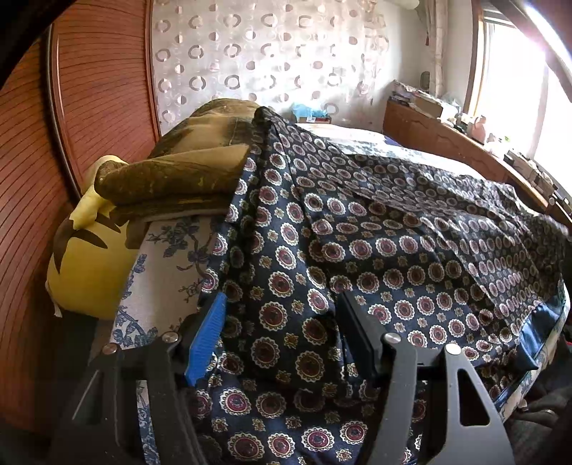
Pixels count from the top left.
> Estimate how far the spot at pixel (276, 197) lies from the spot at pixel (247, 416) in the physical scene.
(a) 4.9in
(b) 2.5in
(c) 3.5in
a
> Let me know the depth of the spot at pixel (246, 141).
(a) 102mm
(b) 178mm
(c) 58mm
b
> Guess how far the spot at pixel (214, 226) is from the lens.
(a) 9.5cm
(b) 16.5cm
b
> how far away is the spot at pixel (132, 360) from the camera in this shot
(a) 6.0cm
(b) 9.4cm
a
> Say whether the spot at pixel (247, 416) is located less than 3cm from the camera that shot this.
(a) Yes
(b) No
b
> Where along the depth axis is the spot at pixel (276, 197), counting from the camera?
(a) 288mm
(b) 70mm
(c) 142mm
c
